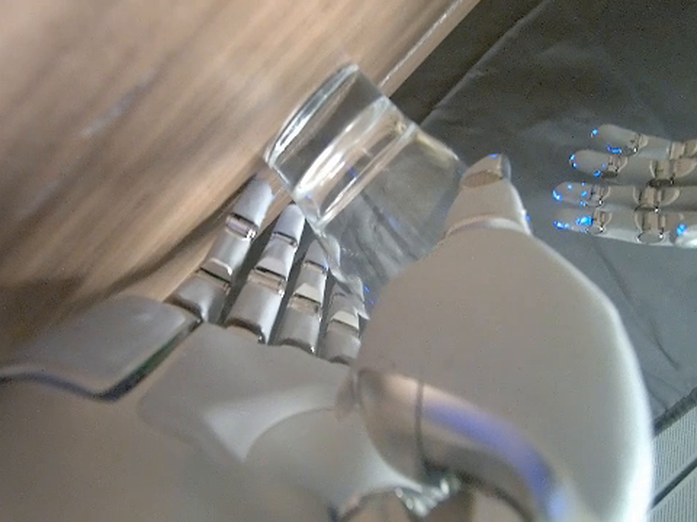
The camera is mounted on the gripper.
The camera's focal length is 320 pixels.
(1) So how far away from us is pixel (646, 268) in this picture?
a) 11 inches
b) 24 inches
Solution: b) 24 inches
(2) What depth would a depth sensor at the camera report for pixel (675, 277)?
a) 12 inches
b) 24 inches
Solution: b) 24 inches
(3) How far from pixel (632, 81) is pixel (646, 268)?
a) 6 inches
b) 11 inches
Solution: b) 11 inches
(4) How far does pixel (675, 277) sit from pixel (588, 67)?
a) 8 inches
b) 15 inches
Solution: b) 15 inches
